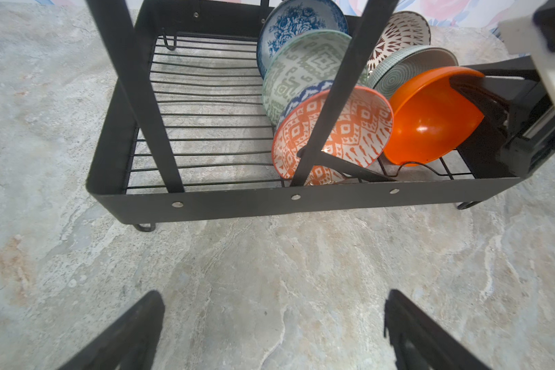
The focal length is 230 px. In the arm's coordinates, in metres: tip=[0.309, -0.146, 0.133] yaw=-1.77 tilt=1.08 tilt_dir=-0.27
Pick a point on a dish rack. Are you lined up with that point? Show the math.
Dish rack: pixel (235, 205)
Where the gripper would land if it went straight down: (251, 322)
Error right in the picture ≈ -0.021 m
Error up in the picture ≈ 0.076 m
Picture right, in the arm's axes = (cos(yaw), sin(yaw)) = (cos(-1.77), sin(-1.77)) = (-0.198, -0.980)
Picture up, in the arm's axes = (-sin(yaw), cos(yaw)) = (0.980, -0.198)
Move = error right × picture right + error up × picture up = -0.021 × (-0.198, -0.980) + 0.076 × (0.980, -0.198) = (0.079, 0.006) m
New position = tip + move = (0.309, -0.146) + (0.079, 0.006) = (0.388, -0.140) m
Distance to move = √(0.079² + 0.006²) = 0.079 m
Lined up (within 0.02 m)? 0.079 ≥ 0.02, so no
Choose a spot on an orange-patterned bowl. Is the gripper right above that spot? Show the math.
Orange-patterned bowl: pixel (360, 127)
Where the gripper would land if it went straight down: (251, 322)
Error right in the picture ≈ 0.105 m
Error up in the picture ≈ 0.164 m
Picture right, in the arm's axes = (cos(yaw), sin(yaw)) = (cos(-1.77), sin(-1.77)) = (-0.198, -0.980)
Picture up, in the arm's axes = (-sin(yaw), cos(yaw)) = (0.980, -0.198)
Move = error right × picture right + error up × picture up = 0.105 × (-0.198, -0.980) + 0.164 × (0.980, -0.198) = (0.140, -0.135) m
New position = tip + move = (0.309, -0.146) + (0.140, -0.135) = (0.449, -0.281) m
Distance to move = √(0.140² + (-0.135)²) = 0.194 m
Lined up (within 0.02 m)? 0.194 ≥ 0.02, so no
